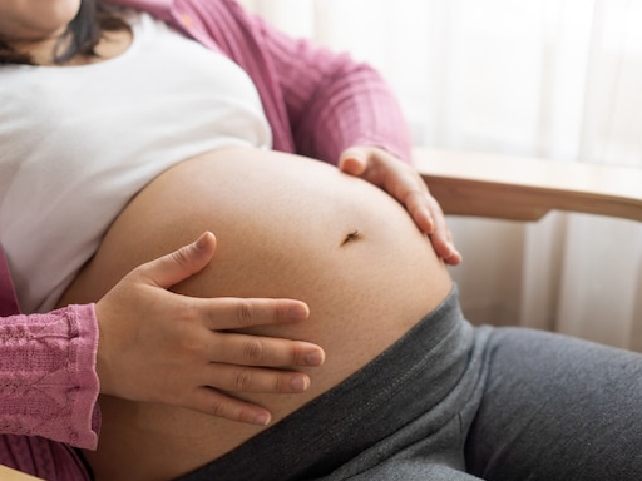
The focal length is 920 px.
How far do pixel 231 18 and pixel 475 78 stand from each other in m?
0.46

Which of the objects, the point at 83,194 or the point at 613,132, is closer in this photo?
the point at 83,194

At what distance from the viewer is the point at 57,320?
0.95m

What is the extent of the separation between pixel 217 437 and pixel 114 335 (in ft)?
0.56

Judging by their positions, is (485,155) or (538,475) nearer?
(538,475)

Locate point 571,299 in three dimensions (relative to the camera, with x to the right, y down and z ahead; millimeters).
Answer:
(448, 107, 1649)

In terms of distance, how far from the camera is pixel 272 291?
104 centimetres

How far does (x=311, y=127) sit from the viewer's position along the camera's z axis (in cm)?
150

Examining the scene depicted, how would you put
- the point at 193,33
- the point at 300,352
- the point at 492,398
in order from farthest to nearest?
the point at 193,33 → the point at 492,398 → the point at 300,352

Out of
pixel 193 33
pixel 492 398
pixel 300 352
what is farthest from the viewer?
pixel 193 33

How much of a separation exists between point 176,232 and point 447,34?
738 millimetres

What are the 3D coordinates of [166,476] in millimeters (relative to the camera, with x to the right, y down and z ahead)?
(-179, 274, 1058)

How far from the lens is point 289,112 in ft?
5.02

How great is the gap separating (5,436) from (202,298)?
29cm

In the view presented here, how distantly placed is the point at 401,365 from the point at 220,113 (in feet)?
1.47

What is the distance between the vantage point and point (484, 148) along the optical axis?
5.51ft

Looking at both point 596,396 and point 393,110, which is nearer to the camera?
point 596,396

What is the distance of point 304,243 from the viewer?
107cm

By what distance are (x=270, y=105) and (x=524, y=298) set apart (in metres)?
0.62

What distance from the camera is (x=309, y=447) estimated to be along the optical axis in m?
1.02

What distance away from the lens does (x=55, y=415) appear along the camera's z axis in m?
0.95

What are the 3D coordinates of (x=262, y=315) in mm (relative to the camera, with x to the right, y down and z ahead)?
(-62, 80, 976)

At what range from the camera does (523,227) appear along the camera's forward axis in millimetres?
1698
